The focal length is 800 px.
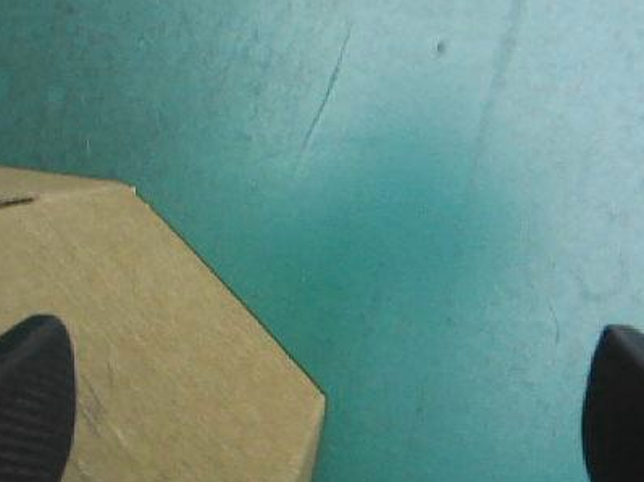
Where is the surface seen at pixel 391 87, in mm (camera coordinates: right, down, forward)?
(23, -51, 264)

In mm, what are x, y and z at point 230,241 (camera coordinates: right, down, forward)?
(-32, 0, 277)

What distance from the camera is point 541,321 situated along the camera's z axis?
0.269 metres

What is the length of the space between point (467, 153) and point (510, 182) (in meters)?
0.017

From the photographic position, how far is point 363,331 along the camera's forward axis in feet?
0.907

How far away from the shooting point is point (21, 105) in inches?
10.99

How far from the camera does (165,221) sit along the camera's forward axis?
279 millimetres

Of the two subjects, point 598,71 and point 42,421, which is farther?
point 598,71

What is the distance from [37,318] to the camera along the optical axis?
11.8cm

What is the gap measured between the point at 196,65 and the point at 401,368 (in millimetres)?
125

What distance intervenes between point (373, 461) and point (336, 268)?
0.221ft

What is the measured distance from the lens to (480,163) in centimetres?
26.4

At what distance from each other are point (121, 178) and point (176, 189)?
20 millimetres

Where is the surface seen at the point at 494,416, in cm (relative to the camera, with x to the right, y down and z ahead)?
(5.8, 5.9, 27.5)

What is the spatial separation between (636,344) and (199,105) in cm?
19.1

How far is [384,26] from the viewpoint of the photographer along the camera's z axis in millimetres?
261

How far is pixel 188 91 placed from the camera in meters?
0.272

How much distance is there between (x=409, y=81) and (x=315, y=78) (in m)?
0.032

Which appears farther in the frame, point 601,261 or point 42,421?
point 601,261

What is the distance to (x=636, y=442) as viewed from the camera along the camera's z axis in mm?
107
